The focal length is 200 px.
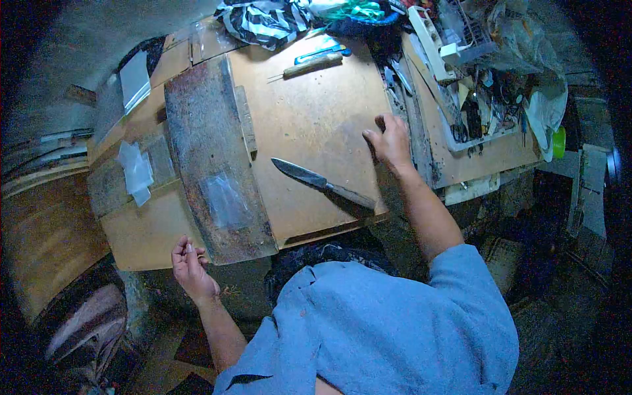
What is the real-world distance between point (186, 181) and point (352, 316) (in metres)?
0.422

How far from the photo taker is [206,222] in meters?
0.423

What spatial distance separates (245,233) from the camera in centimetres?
43.7

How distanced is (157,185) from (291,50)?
47.9 cm

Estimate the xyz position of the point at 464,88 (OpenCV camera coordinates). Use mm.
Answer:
(448, -317, 395)

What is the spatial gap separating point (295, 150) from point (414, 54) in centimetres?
41.3

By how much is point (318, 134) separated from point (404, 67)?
311 millimetres

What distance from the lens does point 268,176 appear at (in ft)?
1.502

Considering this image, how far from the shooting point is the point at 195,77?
34.2 cm

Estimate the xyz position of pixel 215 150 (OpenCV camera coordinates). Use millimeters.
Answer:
(-200, -99, 389)

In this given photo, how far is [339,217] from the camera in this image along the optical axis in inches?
18.86

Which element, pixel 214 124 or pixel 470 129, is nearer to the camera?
pixel 214 124

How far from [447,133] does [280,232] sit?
506mm

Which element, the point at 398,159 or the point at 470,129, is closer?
the point at 398,159

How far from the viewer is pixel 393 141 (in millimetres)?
375

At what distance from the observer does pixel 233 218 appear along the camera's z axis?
1.396 feet

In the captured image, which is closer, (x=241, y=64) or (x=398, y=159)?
(x=398, y=159)

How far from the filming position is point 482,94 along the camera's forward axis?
398mm

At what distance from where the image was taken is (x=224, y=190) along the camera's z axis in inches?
16.11

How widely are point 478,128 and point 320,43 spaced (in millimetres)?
508

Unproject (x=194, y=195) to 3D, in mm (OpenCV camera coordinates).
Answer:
(-263, -3, 409)
